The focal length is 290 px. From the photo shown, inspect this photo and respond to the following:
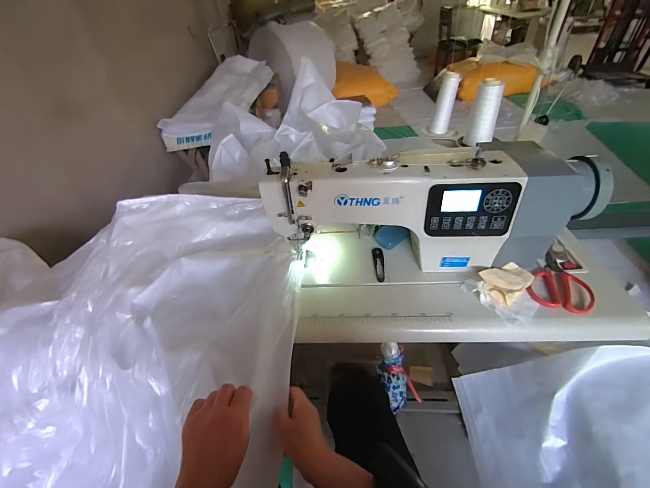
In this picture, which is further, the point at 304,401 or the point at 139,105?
the point at 139,105

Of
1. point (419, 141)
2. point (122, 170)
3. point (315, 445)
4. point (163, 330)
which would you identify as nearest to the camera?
point (315, 445)

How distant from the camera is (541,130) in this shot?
722mm

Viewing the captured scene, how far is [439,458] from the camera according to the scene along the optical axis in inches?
34.82

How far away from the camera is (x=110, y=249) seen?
0.64 m

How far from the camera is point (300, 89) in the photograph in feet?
7.35

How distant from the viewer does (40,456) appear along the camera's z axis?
0.60 meters

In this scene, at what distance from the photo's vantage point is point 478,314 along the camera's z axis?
0.54 metres

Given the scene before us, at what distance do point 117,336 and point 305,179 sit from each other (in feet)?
1.50

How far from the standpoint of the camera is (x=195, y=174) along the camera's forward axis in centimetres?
264.1

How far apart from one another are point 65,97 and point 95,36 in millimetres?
445

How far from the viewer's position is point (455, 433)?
2.870ft

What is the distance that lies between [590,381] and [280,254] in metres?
0.72

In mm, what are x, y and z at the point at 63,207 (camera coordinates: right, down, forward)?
(-1355, -191, 1492)

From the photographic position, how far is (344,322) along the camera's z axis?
554 mm

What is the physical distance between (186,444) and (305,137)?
1478 millimetres

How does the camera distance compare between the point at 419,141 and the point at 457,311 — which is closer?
the point at 457,311

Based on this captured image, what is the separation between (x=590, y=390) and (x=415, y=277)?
1.430ft

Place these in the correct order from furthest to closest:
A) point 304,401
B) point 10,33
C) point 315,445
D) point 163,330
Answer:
point 10,33 > point 163,330 > point 304,401 > point 315,445

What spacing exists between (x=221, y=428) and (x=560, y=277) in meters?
0.66

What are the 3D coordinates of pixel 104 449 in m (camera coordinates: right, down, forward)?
(-0.421, 0.391, 0.550)

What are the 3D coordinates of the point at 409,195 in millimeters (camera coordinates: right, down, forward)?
(150, -86, 510)

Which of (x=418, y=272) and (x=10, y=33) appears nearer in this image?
(x=418, y=272)
